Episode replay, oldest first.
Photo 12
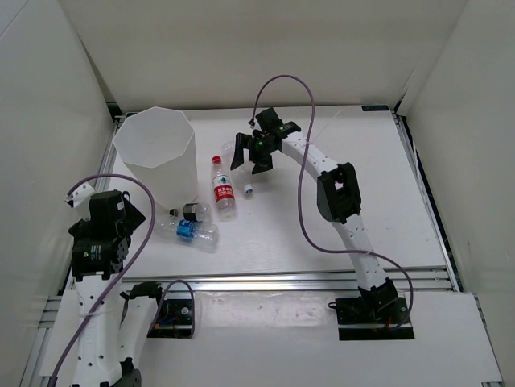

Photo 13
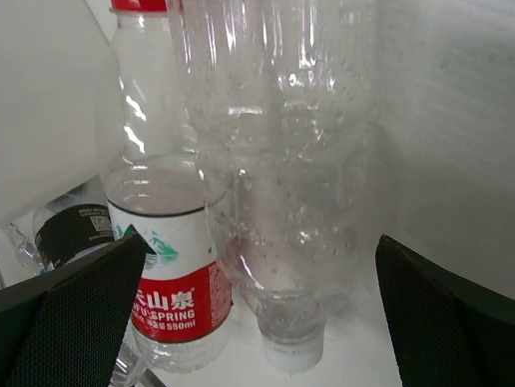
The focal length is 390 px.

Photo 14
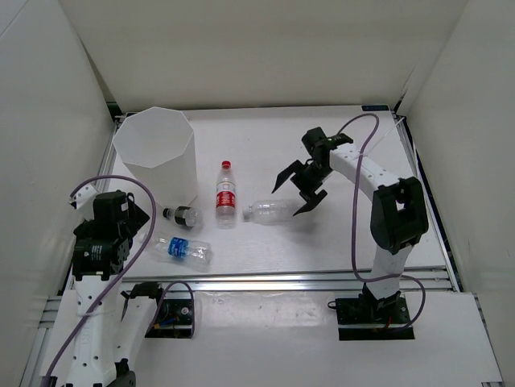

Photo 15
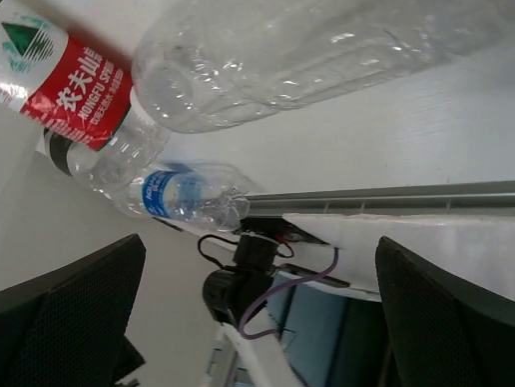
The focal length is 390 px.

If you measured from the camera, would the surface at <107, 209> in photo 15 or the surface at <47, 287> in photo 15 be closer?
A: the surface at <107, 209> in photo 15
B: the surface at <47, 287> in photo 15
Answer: B
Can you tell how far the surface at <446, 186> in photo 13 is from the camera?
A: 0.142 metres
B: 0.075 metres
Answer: A
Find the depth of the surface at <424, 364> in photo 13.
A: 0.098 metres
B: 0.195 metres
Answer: A
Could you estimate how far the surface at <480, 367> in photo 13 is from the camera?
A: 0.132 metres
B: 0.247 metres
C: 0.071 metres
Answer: C
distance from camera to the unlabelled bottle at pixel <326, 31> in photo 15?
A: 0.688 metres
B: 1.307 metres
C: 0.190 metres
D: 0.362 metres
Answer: C
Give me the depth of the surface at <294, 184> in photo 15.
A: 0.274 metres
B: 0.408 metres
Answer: B
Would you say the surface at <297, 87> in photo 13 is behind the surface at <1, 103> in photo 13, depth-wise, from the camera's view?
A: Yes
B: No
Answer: B
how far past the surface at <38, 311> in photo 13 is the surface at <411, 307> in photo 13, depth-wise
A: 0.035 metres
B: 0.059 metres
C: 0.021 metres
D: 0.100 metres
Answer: C
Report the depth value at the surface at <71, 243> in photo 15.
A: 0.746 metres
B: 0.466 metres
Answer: A
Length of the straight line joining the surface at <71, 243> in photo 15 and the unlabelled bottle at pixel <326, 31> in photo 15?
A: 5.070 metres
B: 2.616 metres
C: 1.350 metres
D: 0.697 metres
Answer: D
